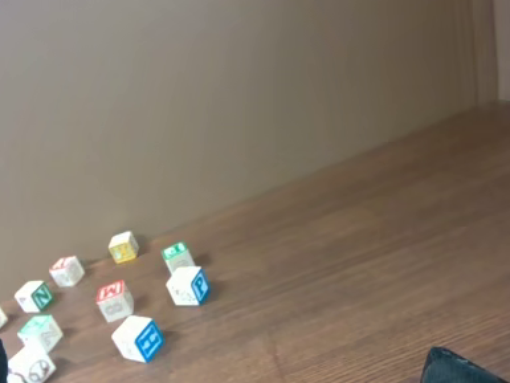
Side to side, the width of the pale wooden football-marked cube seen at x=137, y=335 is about 4 cm.
